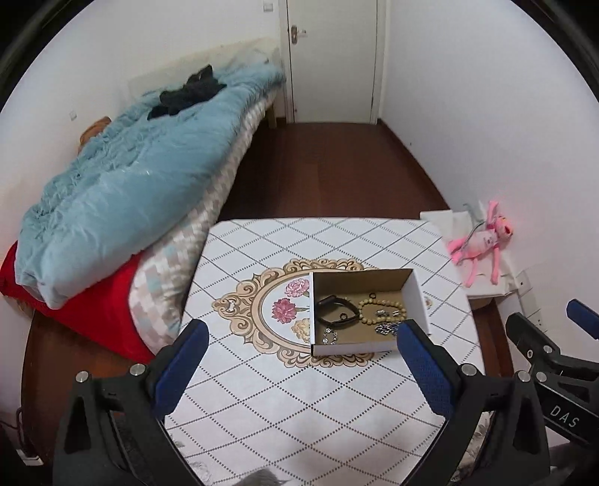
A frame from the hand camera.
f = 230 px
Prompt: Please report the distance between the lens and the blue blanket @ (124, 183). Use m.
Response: roughly 0.397 m

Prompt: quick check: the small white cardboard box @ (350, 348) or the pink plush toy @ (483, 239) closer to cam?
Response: the small white cardboard box

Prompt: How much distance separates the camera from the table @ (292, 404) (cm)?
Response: roughly 29.8 cm

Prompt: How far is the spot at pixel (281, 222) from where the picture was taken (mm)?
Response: roughly 536 mm

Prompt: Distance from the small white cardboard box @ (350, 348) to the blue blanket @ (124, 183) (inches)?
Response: roughly 22.6 in

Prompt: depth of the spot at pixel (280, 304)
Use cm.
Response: roughly 40.8 cm

